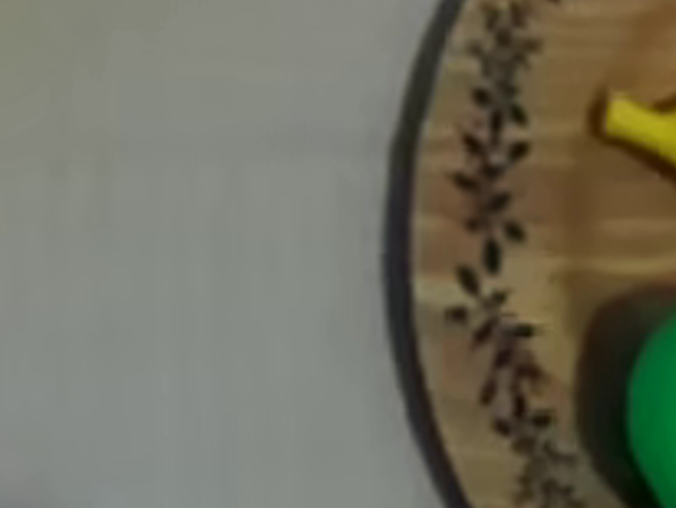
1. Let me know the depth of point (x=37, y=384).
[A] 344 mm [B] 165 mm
[A]
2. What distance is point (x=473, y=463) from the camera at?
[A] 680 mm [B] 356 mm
[B]
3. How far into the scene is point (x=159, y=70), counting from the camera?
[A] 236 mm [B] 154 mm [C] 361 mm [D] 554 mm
[C]
